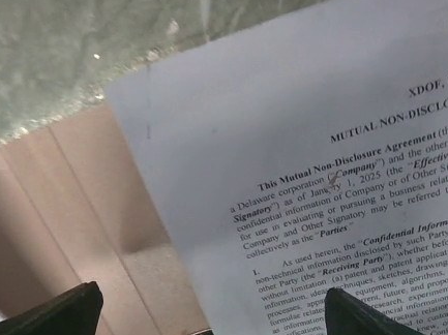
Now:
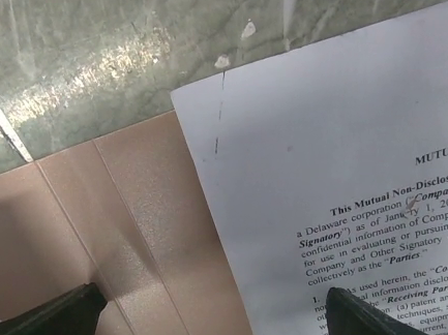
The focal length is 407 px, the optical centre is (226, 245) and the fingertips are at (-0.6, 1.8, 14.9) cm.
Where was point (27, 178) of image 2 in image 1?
out of view
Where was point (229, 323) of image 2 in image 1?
[179, 295]
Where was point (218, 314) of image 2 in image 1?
[169, 286]
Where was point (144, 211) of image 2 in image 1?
[96, 191]
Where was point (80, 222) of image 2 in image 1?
[40, 201]
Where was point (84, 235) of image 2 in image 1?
[45, 212]
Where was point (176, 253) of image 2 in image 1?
[128, 230]
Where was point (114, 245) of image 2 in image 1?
[72, 222]
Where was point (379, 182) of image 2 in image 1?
[300, 159]
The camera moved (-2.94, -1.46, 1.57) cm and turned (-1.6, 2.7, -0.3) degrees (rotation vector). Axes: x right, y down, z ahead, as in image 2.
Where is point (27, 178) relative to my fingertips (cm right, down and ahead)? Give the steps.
In image 1: out of view, so can't triangulate
Estimated depth ≈ 13.1 cm
Right of the camera = (x − centre x) × depth / focal length = (27 − 226) × 13.1 / 407 = -6.4 cm
Down from the camera = (y − centre y) × depth / focal length = (178 − 245) × 13.1 / 407 = -2.2 cm
From the fingertips = (right, down, depth) − fingertips = (-6.4, -2.2, 13.1) − (-0.6, 1.8, 14.9) = (-5.8, -4.0, -1.8) cm
Would the fingertips close on that exact spot? no
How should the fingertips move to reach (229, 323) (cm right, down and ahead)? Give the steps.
In image 1: (179, 295)
Lens distortion: small
Corrected for the turn = (179, 295) rotated by (1.6, -2.7, 0.3) degrees = (159, 283)
Shift in x = 159 − 229 = -70 px
Pixels from centre = 159 − 226 = -67 px
Depth = (focal length × move right − pixels from centre × move ahead) / shift = (407 × (-2.94) − (-67) × 1.57) / (-70) = (-1196.58 − (-105.19)) / (-70) = -1091.39 / (-70) = 15.6 cm
Right of the camera = (x − centre x) × depth / focal length = (229 − 226) × 15.6 / 407 = 0.1 cm
Down from the camera = (y − centre y) × depth / focal length = (323 − 245) × 15.6 / 407 = 3.0 cm
From the fingertips = (right, down, depth) − fingertips = (0.1, 3.0, 15.6) − (-0.6, 1.8, 14.9) = (0.7, 1.2, 0.7) cm
Would the fingertips close on that exact spot? maybe
